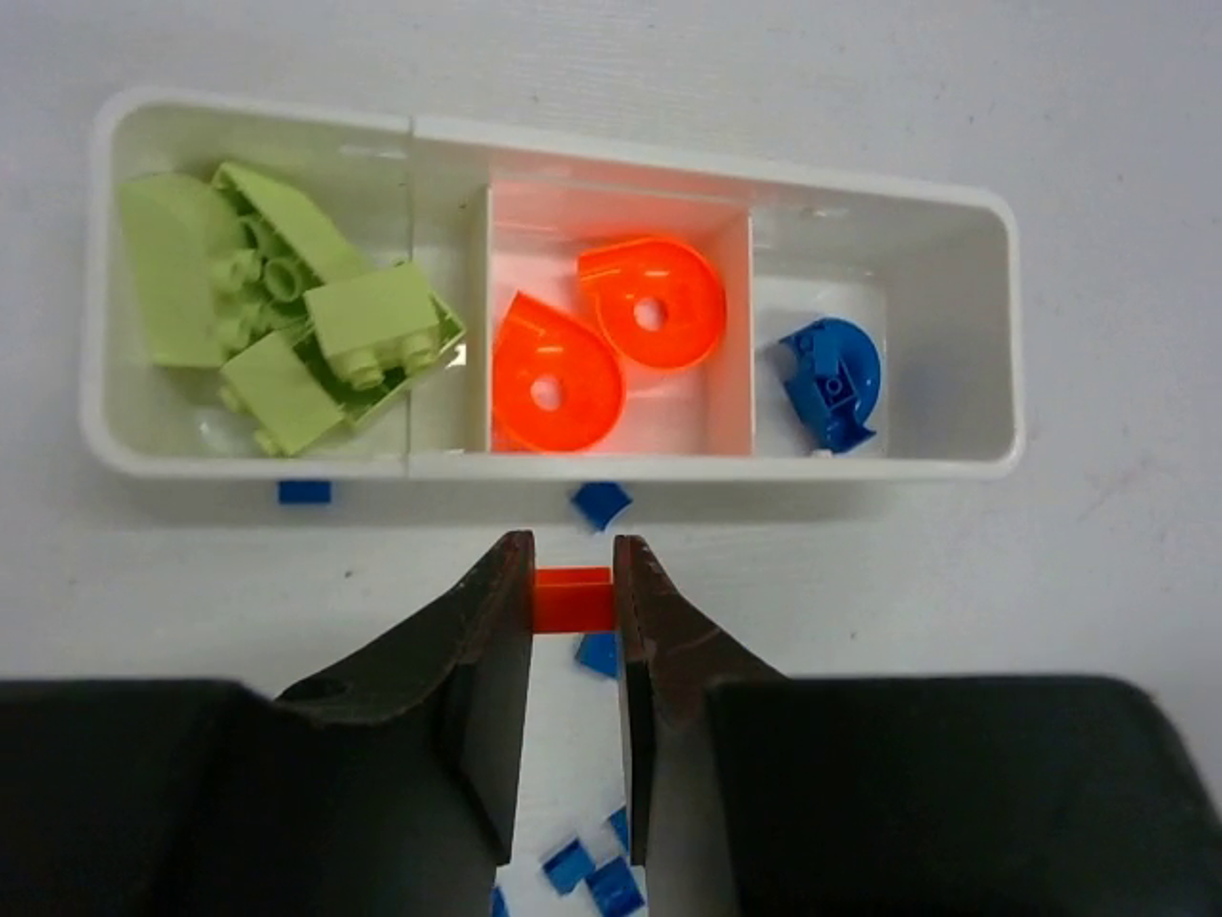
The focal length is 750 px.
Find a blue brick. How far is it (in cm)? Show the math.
Pixel: (569, 864)
Endpoints: (550, 883), (587, 853)
Size in the image = √((587 − 550)² + (883 − 853)²) = 48 px
Actual size ≈ 1.6 cm
Distance from the camera = focal length × actual size / size in the image = 750 × 1.6 / 48 = 25.0 cm
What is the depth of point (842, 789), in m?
0.03
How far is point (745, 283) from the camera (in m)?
0.25
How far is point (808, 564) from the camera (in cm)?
29.5
